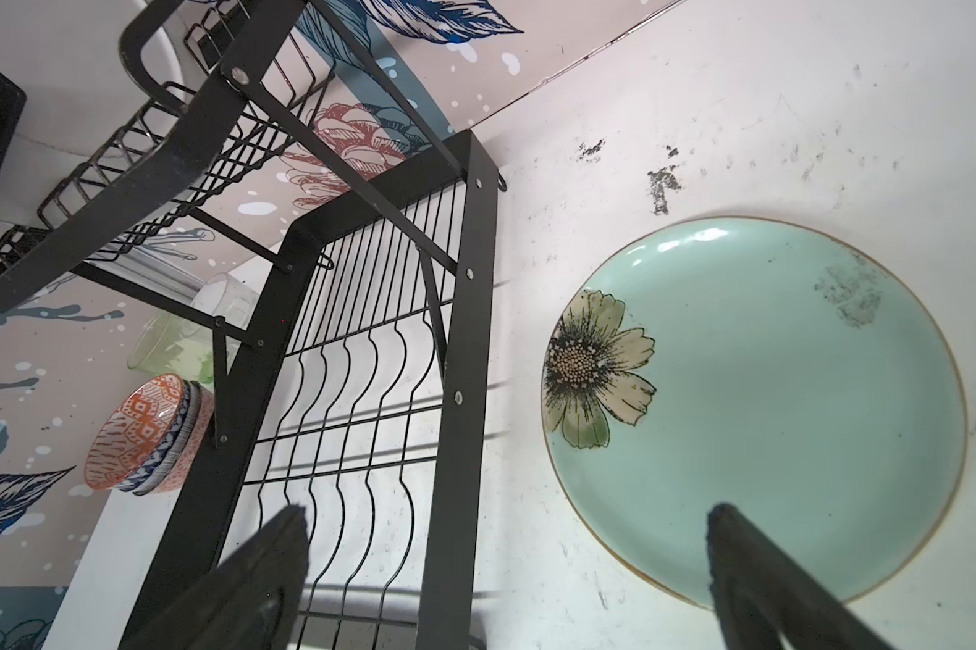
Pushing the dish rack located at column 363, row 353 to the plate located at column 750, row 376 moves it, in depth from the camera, closer
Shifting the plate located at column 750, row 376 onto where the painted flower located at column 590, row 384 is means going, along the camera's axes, 8.1 cm left, 1.3 cm down and 4.2 cm forward.
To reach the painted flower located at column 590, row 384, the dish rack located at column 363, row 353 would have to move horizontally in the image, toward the right.
